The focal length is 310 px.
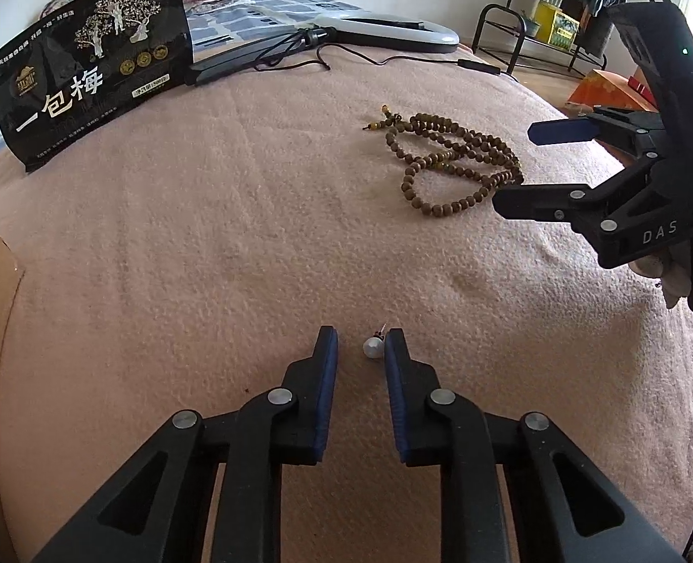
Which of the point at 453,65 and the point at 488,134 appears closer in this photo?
the point at 488,134

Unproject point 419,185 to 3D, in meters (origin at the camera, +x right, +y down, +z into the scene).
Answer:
(0.046, -0.060, 0.187)

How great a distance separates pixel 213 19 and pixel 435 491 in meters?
0.945

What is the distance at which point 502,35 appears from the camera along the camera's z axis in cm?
145.9

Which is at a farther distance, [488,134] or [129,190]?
[488,134]

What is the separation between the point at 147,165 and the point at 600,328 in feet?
1.068

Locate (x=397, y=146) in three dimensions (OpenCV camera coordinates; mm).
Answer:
(34, -92, 197)

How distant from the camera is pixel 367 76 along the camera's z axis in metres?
0.281

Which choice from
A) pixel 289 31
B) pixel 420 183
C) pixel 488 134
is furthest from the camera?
pixel 289 31

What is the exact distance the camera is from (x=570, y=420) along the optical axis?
113 mm

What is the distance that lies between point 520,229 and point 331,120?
6.41 inches

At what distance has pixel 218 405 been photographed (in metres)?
0.112

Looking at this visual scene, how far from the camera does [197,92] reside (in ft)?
0.819

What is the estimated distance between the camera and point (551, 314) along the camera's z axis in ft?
0.476

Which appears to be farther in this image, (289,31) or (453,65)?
(289,31)

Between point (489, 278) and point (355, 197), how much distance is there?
0.088 meters

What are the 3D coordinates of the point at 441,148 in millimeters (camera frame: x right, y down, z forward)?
(72, -100, 213)

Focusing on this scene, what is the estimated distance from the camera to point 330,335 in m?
0.116

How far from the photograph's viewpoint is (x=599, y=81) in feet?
2.795

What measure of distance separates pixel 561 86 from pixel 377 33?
1.992 metres

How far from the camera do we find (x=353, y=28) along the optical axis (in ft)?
1.094

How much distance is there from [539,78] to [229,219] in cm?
214.9

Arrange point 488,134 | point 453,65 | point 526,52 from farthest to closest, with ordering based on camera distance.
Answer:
point 526,52 > point 453,65 > point 488,134
